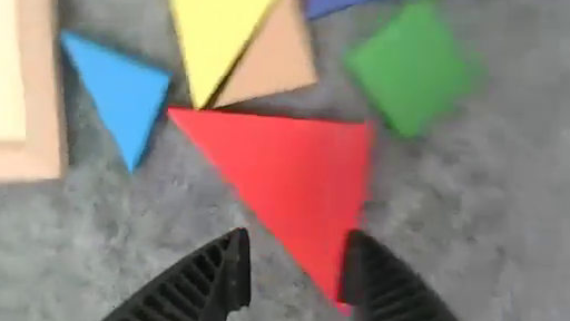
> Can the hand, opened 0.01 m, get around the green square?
No.
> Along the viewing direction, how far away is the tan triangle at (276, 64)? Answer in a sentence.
That's 0.178 m.
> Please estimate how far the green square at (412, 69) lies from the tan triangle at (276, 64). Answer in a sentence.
I get 0.048 m.
